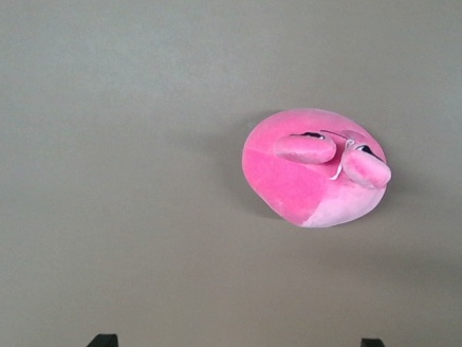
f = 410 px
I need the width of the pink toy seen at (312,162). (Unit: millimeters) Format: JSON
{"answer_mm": 171}

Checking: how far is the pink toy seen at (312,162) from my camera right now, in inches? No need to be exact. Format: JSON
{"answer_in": 16}

